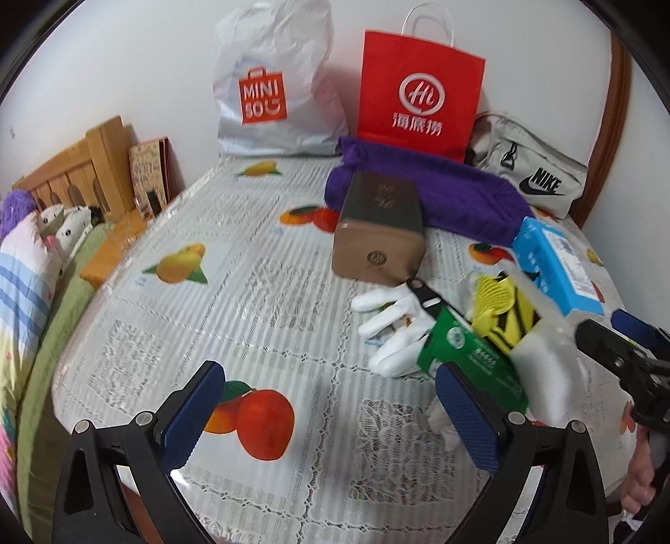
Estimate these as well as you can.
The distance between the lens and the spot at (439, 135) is sixteen inches.
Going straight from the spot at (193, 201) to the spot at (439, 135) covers eighteen inches.
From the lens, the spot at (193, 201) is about thirteen inches away.
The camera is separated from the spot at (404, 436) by six inches.
